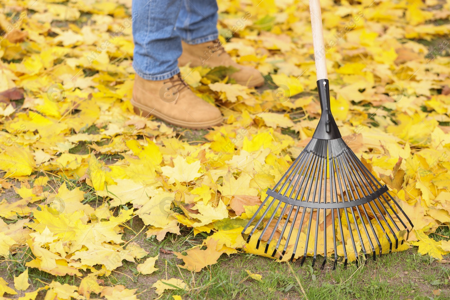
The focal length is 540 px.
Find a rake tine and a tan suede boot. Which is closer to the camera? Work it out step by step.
Rake tine: at (332, 200), depth ≈ 125.3 cm
Tan suede boot: at (173, 103), depth ≈ 171.2 cm
Compare the depths: 125.3 < 171.2
Closer: rake tine
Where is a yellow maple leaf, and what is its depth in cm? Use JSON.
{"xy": [200, 257], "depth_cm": 123.2}
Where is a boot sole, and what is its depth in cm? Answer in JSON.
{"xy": [171, 120], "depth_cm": 172.5}
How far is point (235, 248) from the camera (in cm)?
128.0
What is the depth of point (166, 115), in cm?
172.9
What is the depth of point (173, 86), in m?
1.70
